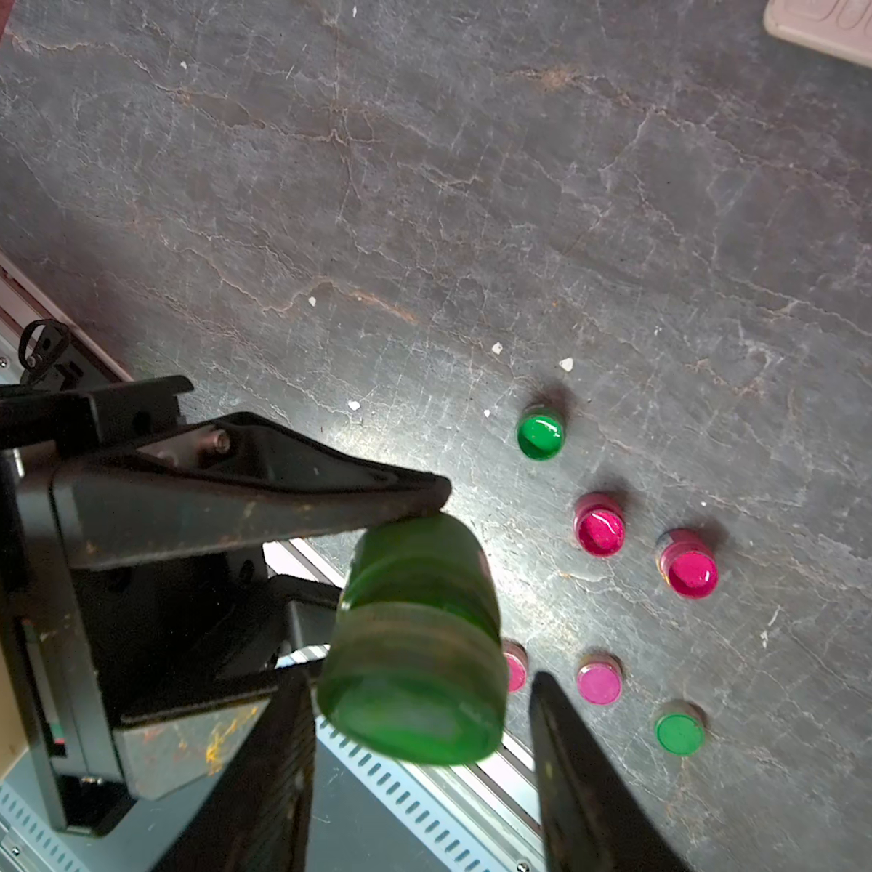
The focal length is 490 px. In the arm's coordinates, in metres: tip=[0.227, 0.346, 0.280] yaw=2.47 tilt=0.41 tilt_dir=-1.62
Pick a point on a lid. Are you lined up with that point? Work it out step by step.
Lid: at (414, 680)
Spot straight below the gripper: (427, 706)
Error right in the image ≈ 0.000 m
Error up in the image ≈ 0.013 m
Image right, in the arm's axes = (cos(yaw), sin(yaw)) = (cos(2.47), sin(2.47)) = (-0.783, 0.622)
Image up, in the arm's axes = (-sin(yaw), cos(yaw)) = (-0.622, -0.783)
Move = error right × image right + error up × image up = 0.000 × (-0.783, 0.622) + 0.013 × (-0.622, -0.783) = (-0.008, -0.010) m
Target = tip + move = (0.227, 0.346) + (-0.008, -0.010) = (0.219, 0.336) m
Distance to move = √((-0.008)² + (-0.010)²) = 0.013 m
Lined up (within 0.02 m)? 0.013 < 0.02, so yes
